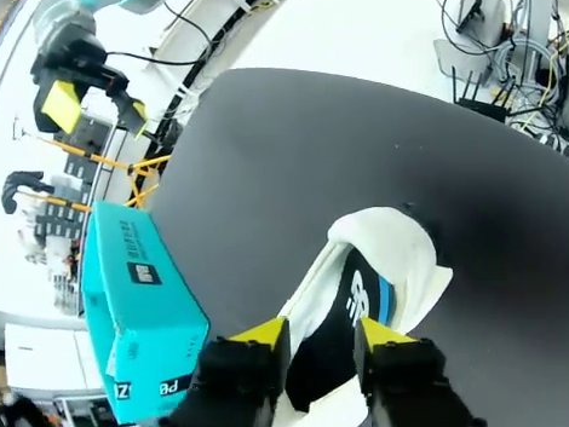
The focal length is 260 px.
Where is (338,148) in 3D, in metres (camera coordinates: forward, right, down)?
(0.284, 0.061, -0.076)

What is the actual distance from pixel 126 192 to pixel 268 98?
3.04 m

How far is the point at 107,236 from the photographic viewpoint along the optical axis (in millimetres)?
407

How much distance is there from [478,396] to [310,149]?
0.33 m

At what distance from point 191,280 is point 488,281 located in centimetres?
42.5

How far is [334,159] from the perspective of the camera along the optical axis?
0.28 metres

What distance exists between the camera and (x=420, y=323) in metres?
0.19

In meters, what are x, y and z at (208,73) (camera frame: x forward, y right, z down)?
(2.448, -0.884, -1.553)

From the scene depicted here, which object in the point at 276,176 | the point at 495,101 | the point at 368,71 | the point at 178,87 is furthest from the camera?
the point at 178,87

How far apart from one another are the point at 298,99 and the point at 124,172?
298.8cm

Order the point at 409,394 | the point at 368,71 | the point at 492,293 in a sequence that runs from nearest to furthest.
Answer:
the point at 409,394 → the point at 492,293 → the point at 368,71

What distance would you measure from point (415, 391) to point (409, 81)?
1.30 m

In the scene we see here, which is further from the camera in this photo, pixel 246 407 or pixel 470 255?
pixel 470 255

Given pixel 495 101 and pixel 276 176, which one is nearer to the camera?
pixel 276 176

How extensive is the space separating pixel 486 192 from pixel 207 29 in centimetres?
329.3

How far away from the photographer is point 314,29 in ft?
5.12

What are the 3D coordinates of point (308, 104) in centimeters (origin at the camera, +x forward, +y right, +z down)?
(33.2, 2.9, -15.2)

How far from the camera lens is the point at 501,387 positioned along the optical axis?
12.0 cm

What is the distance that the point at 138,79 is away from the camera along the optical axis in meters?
2.16

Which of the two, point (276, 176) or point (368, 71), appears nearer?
point (276, 176)

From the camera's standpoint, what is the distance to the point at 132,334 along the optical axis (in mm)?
260

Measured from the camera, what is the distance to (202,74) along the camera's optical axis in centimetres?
255.3

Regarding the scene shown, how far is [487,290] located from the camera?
0.16 m
